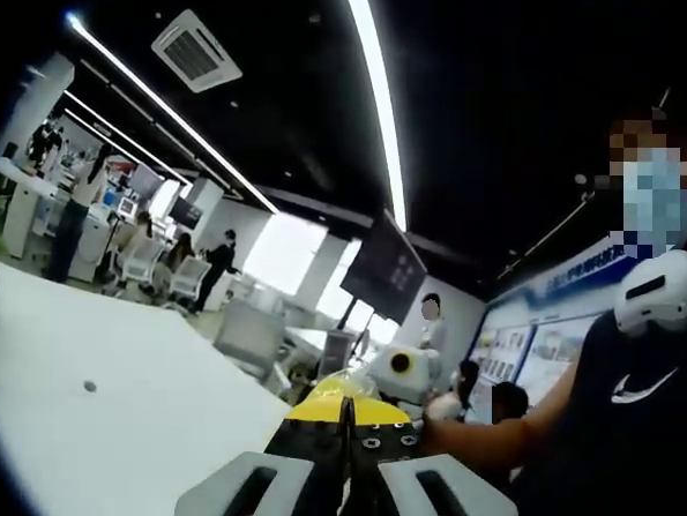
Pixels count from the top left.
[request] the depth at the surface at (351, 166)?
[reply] 315.6 centimetres or so.
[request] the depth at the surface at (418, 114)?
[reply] 180.2 centimetres or so.
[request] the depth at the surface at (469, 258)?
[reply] 359.4 centimetres or so.
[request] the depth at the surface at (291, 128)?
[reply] 279.8 centimetres or so.
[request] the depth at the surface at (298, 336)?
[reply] 220.3 centimetres or so.
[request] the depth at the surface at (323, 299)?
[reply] 492.7 centimetres or so.
